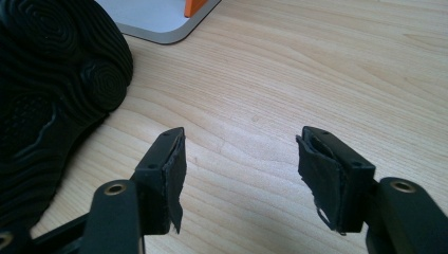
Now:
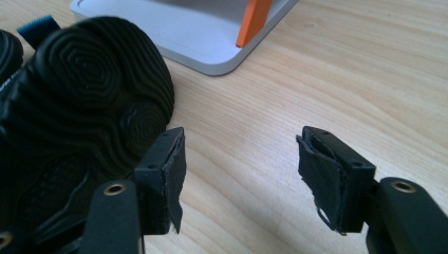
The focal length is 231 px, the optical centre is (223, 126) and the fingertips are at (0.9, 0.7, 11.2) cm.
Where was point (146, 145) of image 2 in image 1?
[106, 97]
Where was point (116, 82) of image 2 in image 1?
[73, 37]
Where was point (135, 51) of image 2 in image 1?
[89, 14]
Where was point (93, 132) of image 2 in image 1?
[56, 77]
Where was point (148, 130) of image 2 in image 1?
[108, 85]
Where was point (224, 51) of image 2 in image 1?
[173, 21]
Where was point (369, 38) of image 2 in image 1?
[298, 4]
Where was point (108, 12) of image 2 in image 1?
out of view
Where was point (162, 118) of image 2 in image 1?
[121, 77]
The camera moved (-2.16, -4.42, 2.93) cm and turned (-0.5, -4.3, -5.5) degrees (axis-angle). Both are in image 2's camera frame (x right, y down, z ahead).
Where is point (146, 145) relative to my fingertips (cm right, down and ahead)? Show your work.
In image 1: (106, 97)
Lens distortion: small
With the camera's turn undone = (106, 97) rotated by (0.5, 4.3, 5.5) degrees = (130, 86)
Parallax in y = 86 - 145 = -59 px
Pixels from centre = 86 - 126 = -40 px
Depth = (focal length × move down - pixels from centre × move ahead) / parallax = (231 × (-4.42) - (-40) × 2.93) / (-59) = (-1021.02 - (-117.2)) / (-59) = -903.82 / (-59) = 15.3 cm
Right of the camera = (x - centre x) × depth / focal length = (146 - 223) × 15.3 / 231 = -5.1 cm
Down from the camera = (y - centre y) × depth / focal length = (145 - 126) × 15.3 / 231 = 1.3 cm
From the fingertips = (right, down, depth) - fingertips = (-5.1, 1.3, 15.3) - (0.9, 0.7, 11.2) = (-6.0, 0.6, 4.1) cm
Would closing now pinch that exact spot? no
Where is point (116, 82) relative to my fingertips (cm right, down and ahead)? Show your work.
In image 1: (73, 37)
Lens distortion: small
With the camera's turn undone = (73, 37) rotated by (0.5, 4.3, 5.5) degrees = (105, 26)
Parallax in y = 26 - 82 = -56 px
Pixels from centre = 26 - 126 = -100 px
Depth = (focal length × move down - pixels from centre × move ahead) / parallax = (231 × (-4.42) - (-100) × 2.93) / (-56) = (-1021.02 - (-293)) / (-56) = -728.02 / (-56) = 13.0 cm
Right of the camera = (x - centre x) × depth / focal length = (116 - 223) × 13.0 / 231 = -6.0 cm
Down from the camera = (y - centre y) × depth / focal length = (82 - 126) × 13.0 / 231 = -2.5 cm
From the fingertips = (right, down, depth) - fingertips = (-6.0, -2.5, 13.0) - (0.9, 0.7, 11.2) = (-6.9, -3.2, 1.8) cm
Would closing now pinch that exact spot? no
